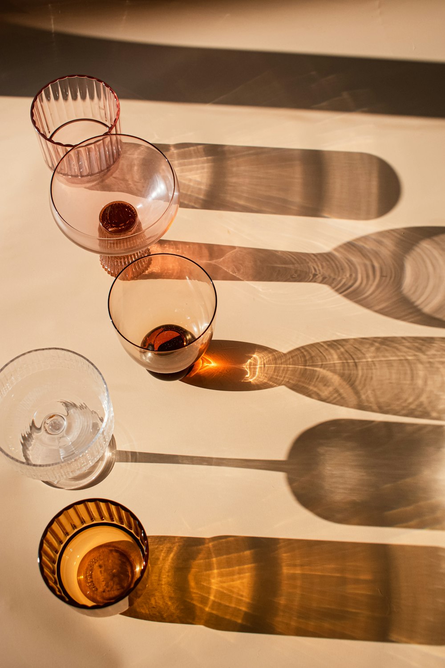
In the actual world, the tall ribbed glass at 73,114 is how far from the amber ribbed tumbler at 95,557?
0.376 m
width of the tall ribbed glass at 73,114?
0.076 m
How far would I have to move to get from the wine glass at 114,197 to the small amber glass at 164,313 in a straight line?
0.111 m
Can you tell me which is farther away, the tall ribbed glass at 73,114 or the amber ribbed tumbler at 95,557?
the tall ribbed glass
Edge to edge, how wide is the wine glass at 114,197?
0.106 m
